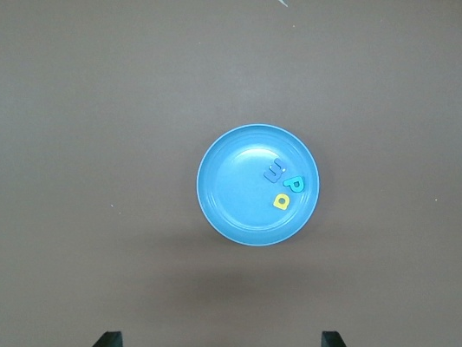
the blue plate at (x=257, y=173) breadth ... 19.7 cm.
